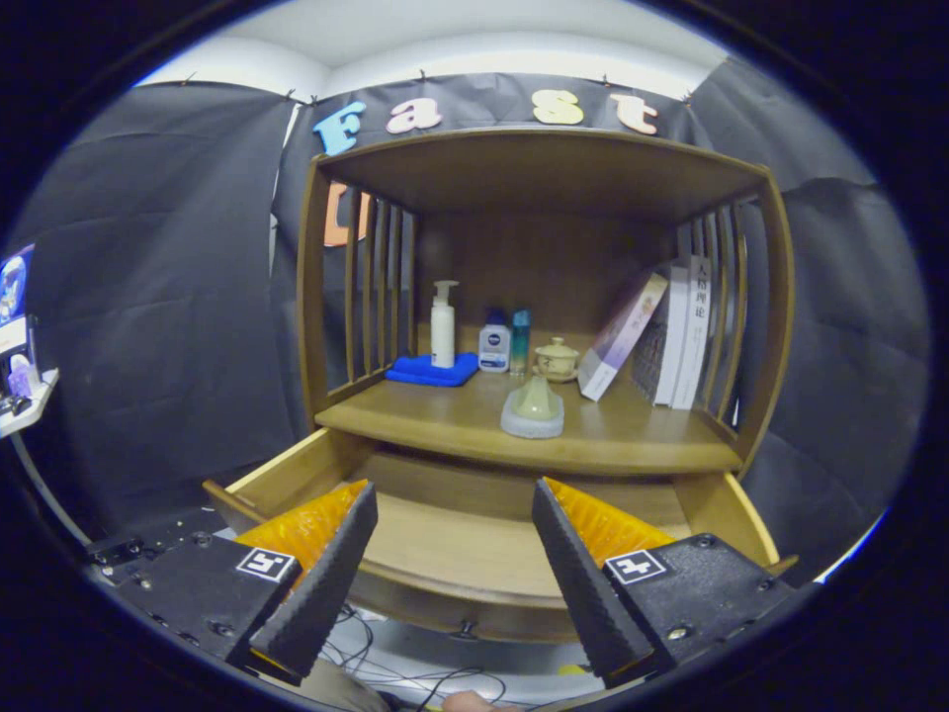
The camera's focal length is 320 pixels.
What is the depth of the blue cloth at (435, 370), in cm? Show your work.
Real size ≈ 16.5 cm
Edges: (385, 372), (477, 369)
Size in pixels = √((477 − 385)² + (372 − 369)²) = 92 px
Depth = focal length × real size ÷ size in pixels = 320 × 16.5 ÷ 92 = 57.4 cm
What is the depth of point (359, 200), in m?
0.412
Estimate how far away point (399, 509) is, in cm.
36.0
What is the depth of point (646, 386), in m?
0.474
